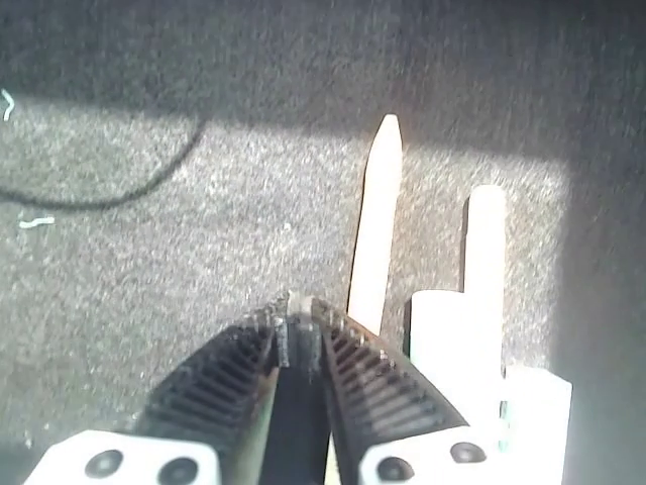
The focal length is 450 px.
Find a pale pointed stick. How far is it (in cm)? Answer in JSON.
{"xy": [373, 231], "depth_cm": 16.0}
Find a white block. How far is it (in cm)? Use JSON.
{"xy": [453, 338], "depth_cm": 16.4}
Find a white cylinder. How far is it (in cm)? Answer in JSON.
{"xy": [486, 243], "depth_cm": 16.6}
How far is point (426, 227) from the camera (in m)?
0.164
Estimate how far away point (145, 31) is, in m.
0.157
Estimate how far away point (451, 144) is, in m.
0.165
